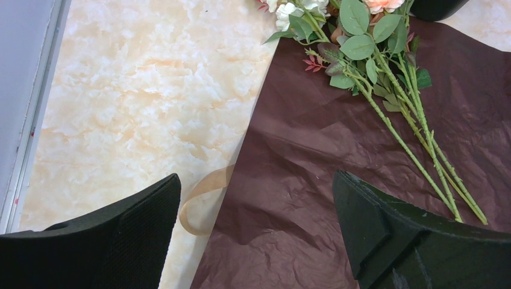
The ribbon lies ahead of the gripper tips, along the gripper axis, by 10 centimetres.
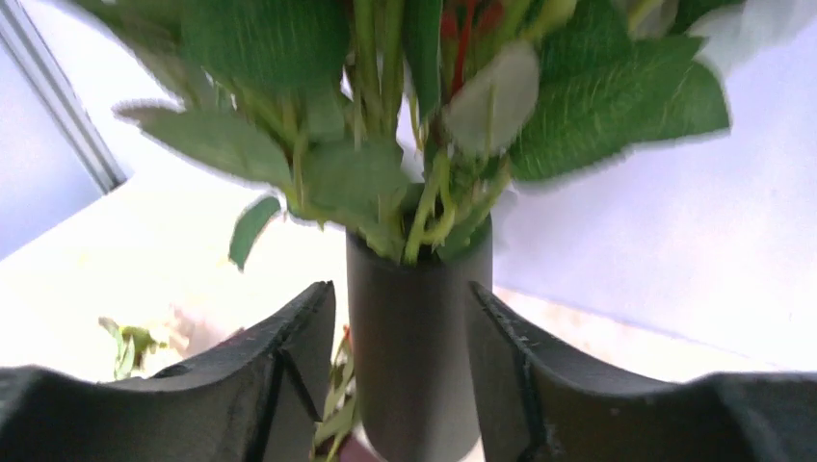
The slim black vase seen at <413, 385> lies ahead of the gripper tips, along the gripper axis, by 1 centimetre.
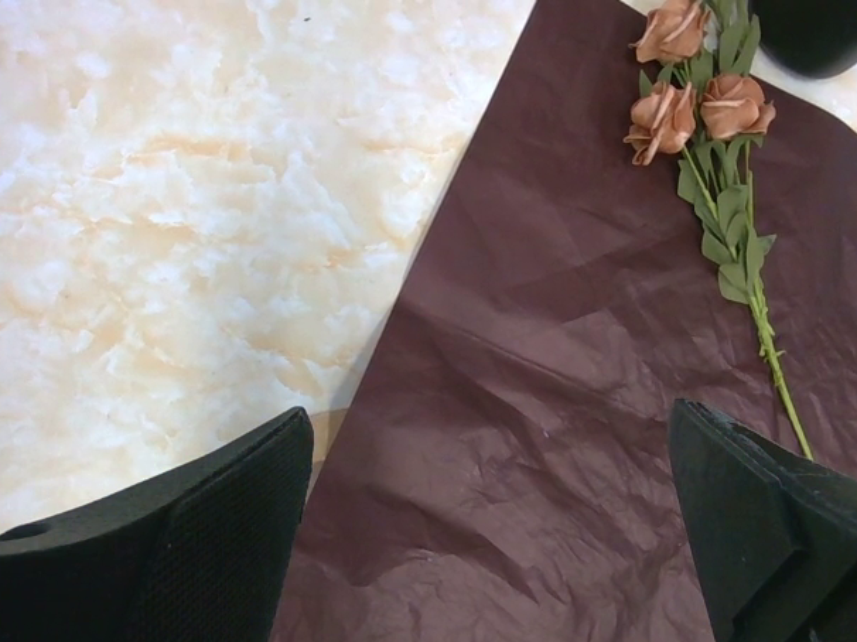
The black vase seen at <829, 28> lies ahead of the gripper tips, along the gripper axis, by 34 centimetres.
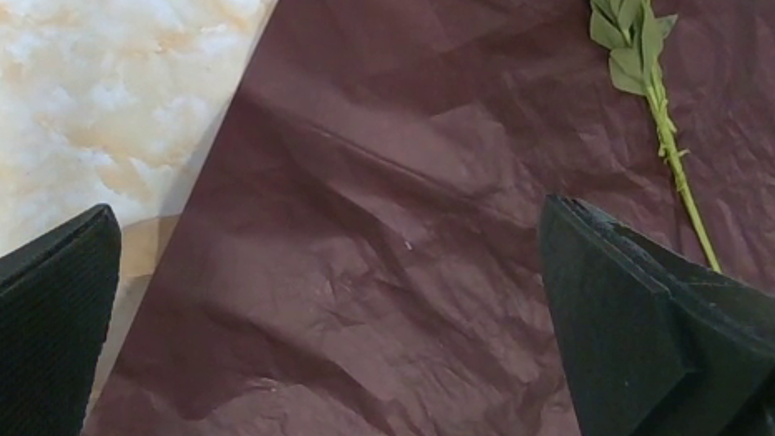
The tan strip seen at <140, 245> lies ahead of the gripper tips, along the gripper axis, by 9 centimetres.
